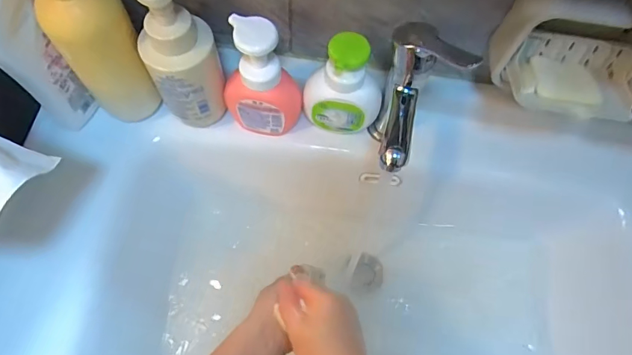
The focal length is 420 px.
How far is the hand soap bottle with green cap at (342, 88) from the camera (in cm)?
48.0
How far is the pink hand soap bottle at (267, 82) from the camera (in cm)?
46.8
